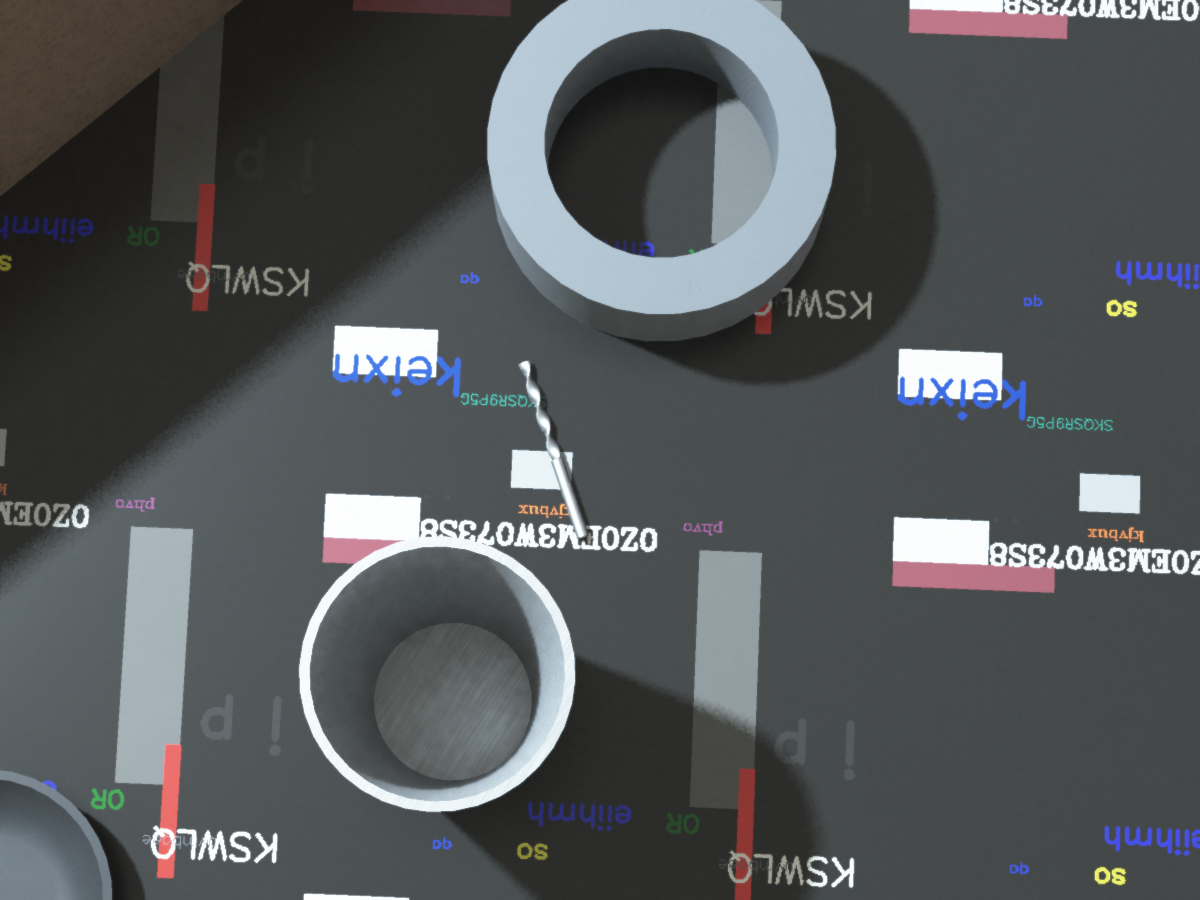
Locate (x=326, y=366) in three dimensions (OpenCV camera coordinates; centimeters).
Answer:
(-9.1, -2.8, 117.5)

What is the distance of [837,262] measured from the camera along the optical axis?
1180 mm

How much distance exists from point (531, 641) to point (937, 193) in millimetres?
211

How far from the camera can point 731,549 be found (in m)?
1.17

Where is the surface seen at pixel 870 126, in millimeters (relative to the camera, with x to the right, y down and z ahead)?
(91, -109, 1187)

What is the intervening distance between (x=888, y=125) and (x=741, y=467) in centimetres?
12.7

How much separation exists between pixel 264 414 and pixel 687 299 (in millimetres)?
151

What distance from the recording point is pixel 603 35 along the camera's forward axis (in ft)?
3.75

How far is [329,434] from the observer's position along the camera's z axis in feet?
3.84

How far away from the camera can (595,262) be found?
1.13 m

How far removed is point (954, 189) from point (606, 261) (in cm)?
13.1

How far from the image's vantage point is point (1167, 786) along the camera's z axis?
45.38 inches

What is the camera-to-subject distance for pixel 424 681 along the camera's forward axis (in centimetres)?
115.5

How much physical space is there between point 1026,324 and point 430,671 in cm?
23.0

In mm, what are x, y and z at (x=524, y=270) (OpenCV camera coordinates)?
(-25, -60, 1172)

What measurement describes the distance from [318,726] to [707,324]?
0.665 ft

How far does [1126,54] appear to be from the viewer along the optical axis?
46.86 inches

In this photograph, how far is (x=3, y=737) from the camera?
3.795 ft
